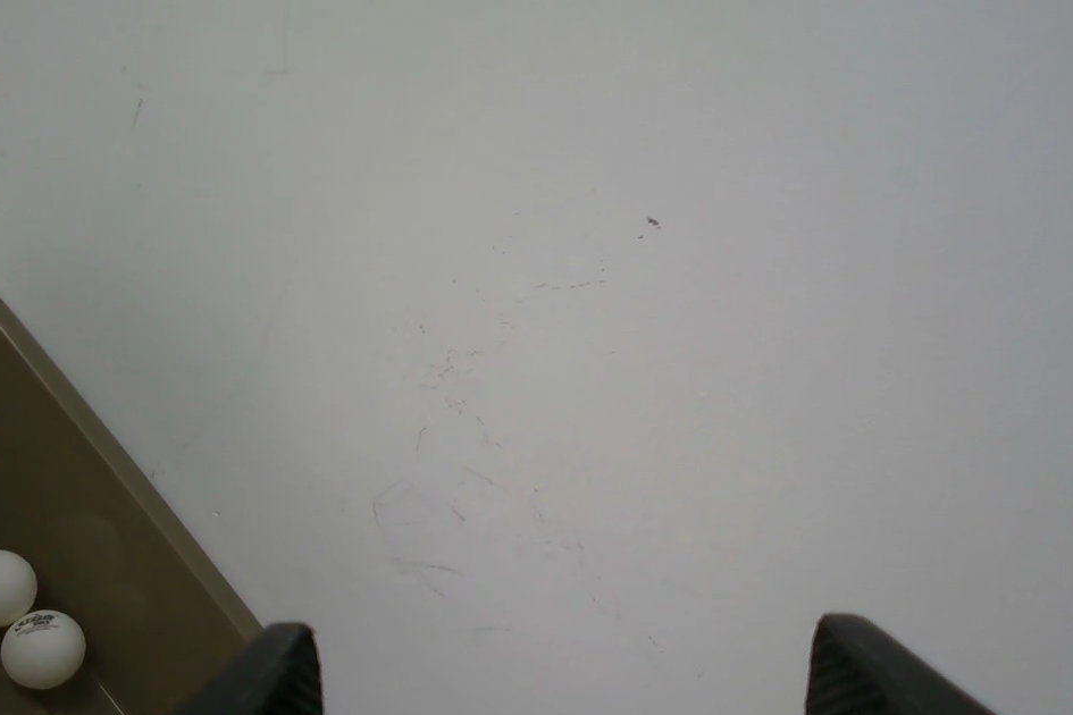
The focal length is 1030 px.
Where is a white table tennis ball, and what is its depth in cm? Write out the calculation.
Pixel: (44, 645)
Edge pixels: (15, 622), (70, 676)
Size in the image = √((70 - 15)² + (676 - 622)²) = 77 px
Real size ≈ 3.9 cm
Depth = focal length × real size / size in the image = 1030 × 3.9 / 77 = 52.2 cm
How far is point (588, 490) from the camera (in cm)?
47.3
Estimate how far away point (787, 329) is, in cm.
41.9
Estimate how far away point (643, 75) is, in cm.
41.2
